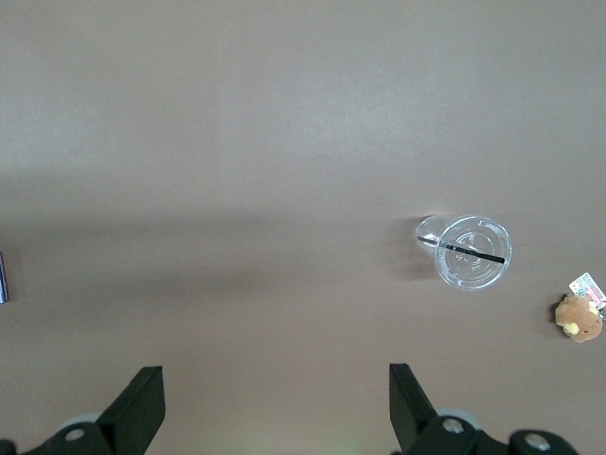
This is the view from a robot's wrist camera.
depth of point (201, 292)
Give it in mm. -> 633 millimeters
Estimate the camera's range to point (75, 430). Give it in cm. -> 10.4 centimeters
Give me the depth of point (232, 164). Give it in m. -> 0.596 meters
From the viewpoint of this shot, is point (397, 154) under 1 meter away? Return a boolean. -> True
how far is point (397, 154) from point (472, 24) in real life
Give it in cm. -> 21.5 centimeters
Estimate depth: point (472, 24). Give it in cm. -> 56.2 centimeters
